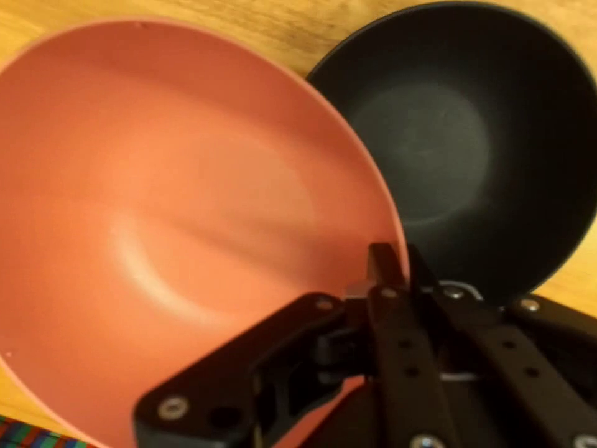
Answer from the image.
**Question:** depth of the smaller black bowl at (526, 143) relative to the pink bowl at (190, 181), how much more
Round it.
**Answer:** 6 cm

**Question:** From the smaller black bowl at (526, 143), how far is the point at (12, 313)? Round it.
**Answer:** 27 cm

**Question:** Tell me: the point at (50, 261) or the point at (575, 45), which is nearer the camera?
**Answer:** The point at (50, 261)

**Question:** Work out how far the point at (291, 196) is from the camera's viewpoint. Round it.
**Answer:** 20 cm

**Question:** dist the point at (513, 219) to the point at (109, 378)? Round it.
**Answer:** 24 cm

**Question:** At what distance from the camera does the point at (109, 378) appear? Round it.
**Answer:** 20 cm

